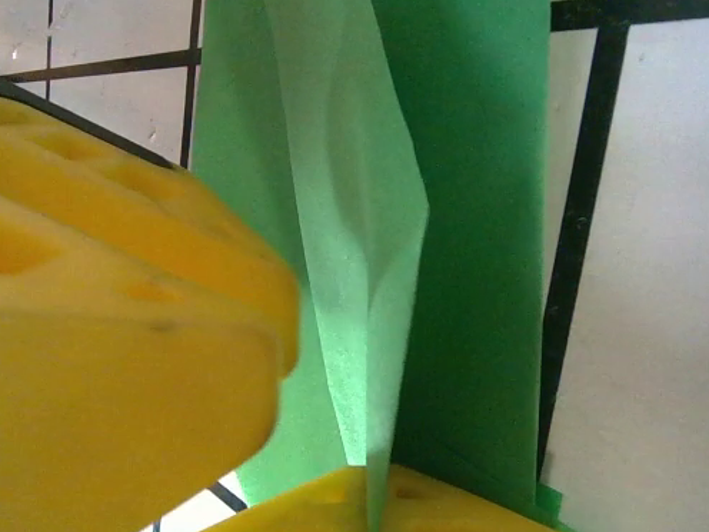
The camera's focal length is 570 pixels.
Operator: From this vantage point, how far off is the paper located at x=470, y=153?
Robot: 79 mm
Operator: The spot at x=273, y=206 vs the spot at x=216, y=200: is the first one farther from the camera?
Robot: yes
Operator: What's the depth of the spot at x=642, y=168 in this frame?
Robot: 68 mm
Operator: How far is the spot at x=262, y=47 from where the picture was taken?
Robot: 115 mm
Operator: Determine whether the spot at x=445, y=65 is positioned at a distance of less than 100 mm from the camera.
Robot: yes
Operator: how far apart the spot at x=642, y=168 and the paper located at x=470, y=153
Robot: 22 mm
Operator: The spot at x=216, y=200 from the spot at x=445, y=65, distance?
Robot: 40 mm
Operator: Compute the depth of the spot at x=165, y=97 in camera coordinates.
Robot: 146 mm
